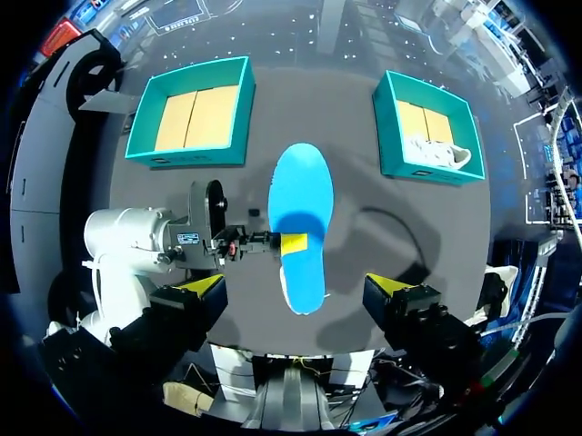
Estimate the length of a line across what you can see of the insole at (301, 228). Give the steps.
Real size ≈ 7.7 cm
Edge pixels: (270, 225), (326, 231)
Size in pixels = √((326 - 270)² + (231 - 225)²) = 56 px
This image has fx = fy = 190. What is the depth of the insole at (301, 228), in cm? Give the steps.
Depth = focal length × real size / size in pixels = 190 × 7.7 / 56 = 26.1 cm
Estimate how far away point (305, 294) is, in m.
0.276
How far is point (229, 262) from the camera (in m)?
0.528
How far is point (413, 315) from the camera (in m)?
0.061
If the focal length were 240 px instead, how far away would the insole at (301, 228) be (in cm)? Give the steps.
Depth = focal length × real size / size in pixels = 240 × 7.7 / 56 = 33.0 cm
